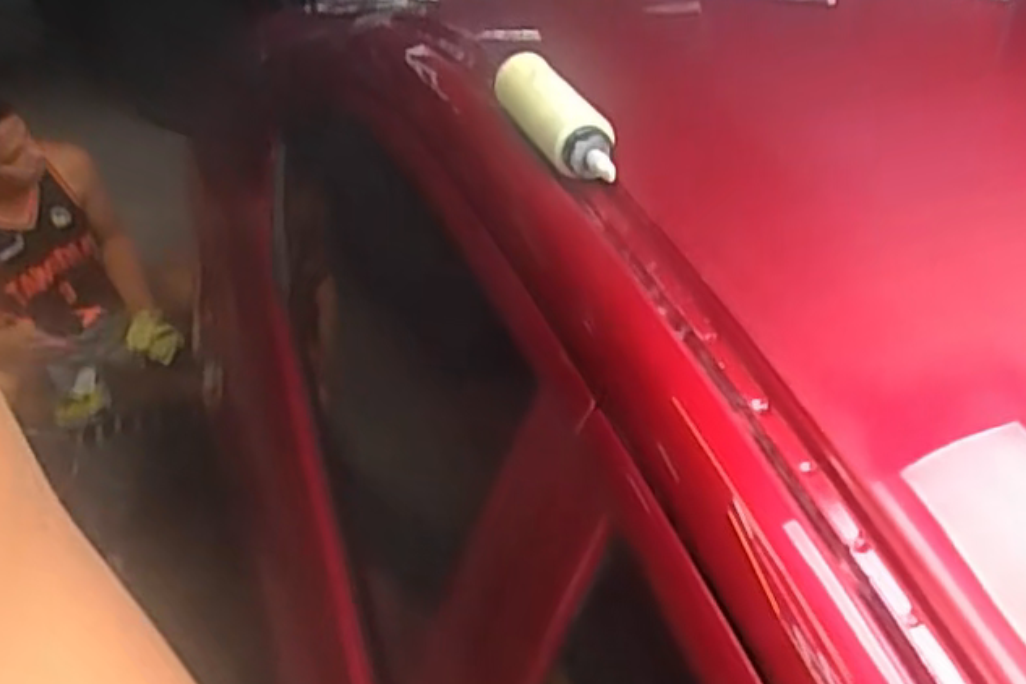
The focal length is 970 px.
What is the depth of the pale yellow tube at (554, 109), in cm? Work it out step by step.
Endpoints: (499, 65), (615, 181)
Real span ≈ 13.6 cm
Span in pixels = sqrt((615 - 499)^2 + (181 - 65)^2) = 164 px
Distance = focal length * real span / span in pixels = 970 * 13.6 / 164 = 80.4 cm
